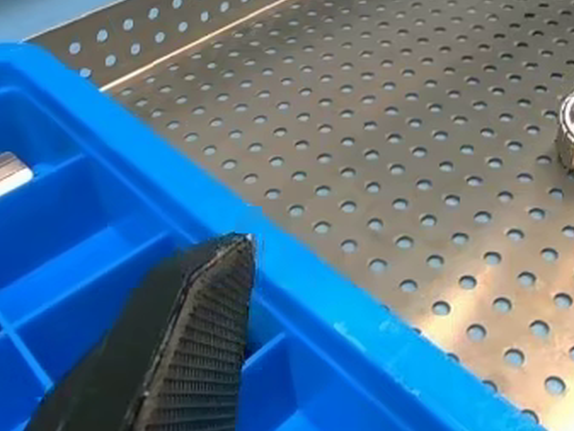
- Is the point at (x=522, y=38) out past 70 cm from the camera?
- no
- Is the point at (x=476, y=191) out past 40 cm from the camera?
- no
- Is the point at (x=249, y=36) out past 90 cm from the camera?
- no
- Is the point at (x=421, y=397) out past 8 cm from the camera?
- yes
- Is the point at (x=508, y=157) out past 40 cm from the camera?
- no
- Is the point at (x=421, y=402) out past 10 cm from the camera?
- yes
